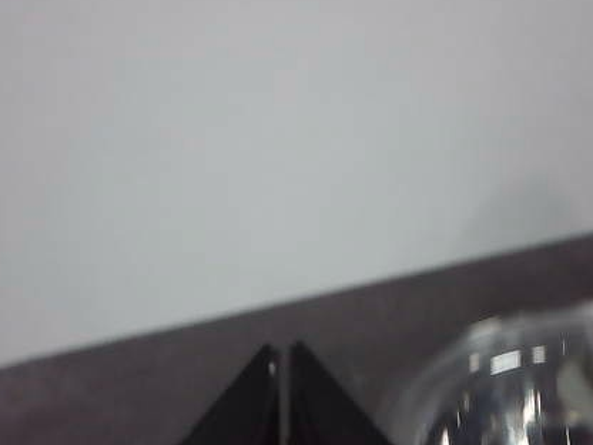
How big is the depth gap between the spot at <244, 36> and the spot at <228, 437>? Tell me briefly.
Roughly 24.0 in.
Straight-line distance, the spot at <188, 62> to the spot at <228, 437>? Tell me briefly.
About 25.8 in.
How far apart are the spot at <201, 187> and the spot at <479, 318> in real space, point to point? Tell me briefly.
13.4 in
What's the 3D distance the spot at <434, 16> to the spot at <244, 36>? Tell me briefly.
Looks like 8.3 in.
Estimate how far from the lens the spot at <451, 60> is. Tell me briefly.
Approximately 28.9 in.
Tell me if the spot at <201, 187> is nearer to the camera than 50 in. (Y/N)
Y
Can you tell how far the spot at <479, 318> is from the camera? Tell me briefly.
27.0 in, roughly.
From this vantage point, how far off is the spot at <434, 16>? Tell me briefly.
Depth: 28.2 in.
